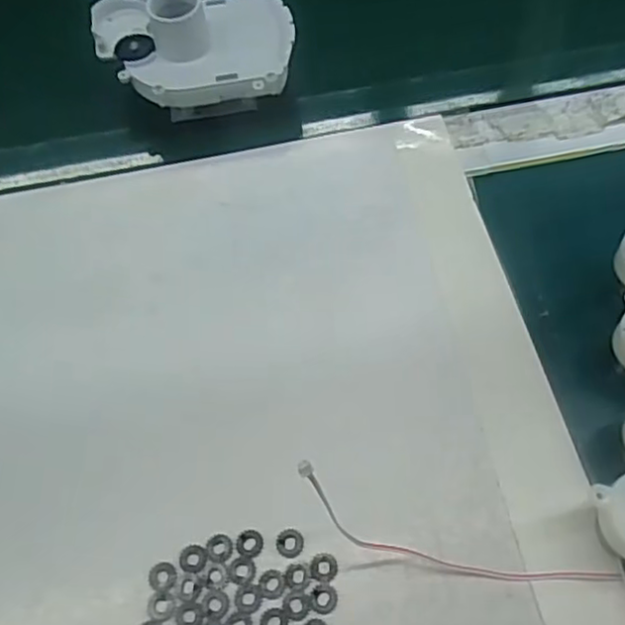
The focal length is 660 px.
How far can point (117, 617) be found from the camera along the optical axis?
0.244 m

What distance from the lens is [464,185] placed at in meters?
0.331

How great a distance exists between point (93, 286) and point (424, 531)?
18.7 centimetres

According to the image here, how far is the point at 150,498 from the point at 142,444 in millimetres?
26

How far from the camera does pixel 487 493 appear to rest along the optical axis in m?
0.259

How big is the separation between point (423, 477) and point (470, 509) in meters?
0.022

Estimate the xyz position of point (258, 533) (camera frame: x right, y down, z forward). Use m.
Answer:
(-0.021, 0.086, 0.255)

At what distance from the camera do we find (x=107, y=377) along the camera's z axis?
299 mm

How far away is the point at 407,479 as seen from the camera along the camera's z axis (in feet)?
0.869

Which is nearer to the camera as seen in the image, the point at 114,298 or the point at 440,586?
the point at 440,586

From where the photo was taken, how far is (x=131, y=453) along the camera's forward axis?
0.930ft

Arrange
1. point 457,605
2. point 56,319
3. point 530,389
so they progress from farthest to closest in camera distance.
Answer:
1. point 56,319
2. point 530,389
3. point 457,605

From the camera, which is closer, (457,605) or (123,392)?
(457,605)

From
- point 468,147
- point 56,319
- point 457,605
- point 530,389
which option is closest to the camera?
point 457,605

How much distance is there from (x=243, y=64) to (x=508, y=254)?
163mm

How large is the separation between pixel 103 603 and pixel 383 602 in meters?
0.106

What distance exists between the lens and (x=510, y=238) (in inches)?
12.51

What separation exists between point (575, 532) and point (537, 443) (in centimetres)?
3.7

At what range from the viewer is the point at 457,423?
27.3cm

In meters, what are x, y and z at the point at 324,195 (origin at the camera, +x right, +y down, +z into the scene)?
(0.006, -0.059, 0.335)

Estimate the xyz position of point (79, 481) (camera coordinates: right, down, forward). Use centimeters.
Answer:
(-9.8, 7.2, 27.7)

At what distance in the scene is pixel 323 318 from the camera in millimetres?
305
